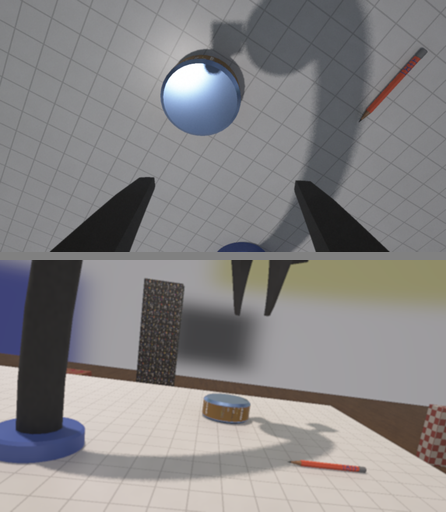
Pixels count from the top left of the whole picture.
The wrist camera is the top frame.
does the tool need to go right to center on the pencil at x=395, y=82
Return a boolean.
True
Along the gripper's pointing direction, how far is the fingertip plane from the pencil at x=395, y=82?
6.9 in.
